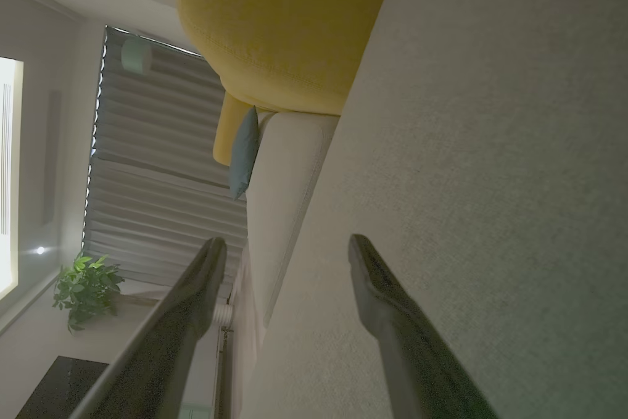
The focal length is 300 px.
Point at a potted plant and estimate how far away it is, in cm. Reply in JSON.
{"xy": [86, 285], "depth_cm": 322.3}
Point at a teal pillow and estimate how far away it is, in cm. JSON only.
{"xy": [248, 134], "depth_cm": 175.9}
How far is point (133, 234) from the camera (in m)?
3.99
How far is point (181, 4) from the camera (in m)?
0.50
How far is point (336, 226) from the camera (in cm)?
31.8
